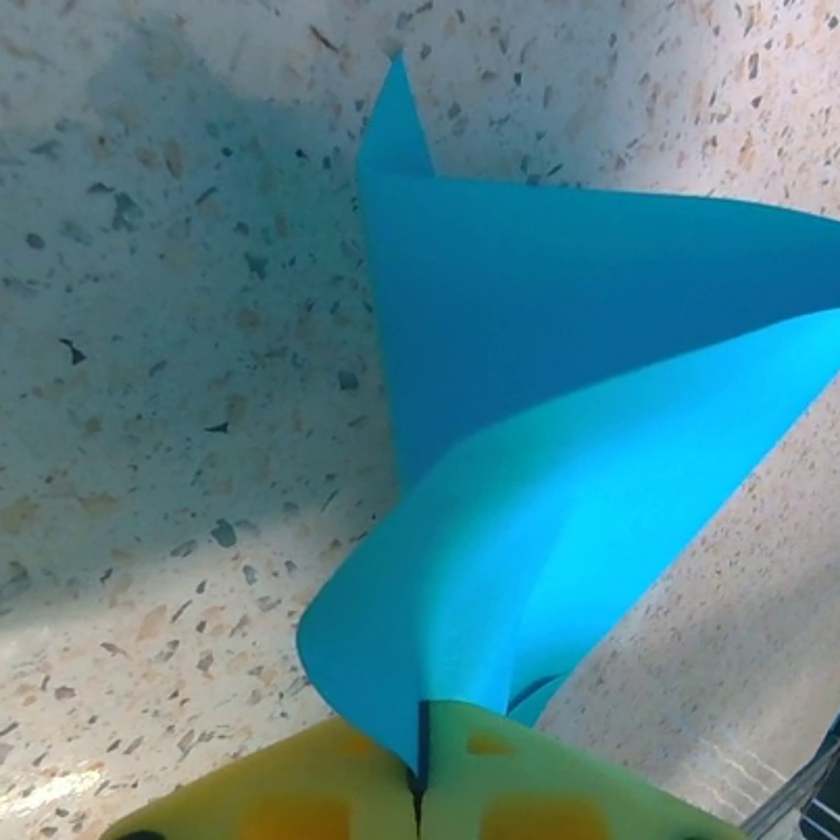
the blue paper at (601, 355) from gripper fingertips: 48 mm.
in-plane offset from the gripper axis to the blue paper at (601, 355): Right 19 mm, up 43 mm.
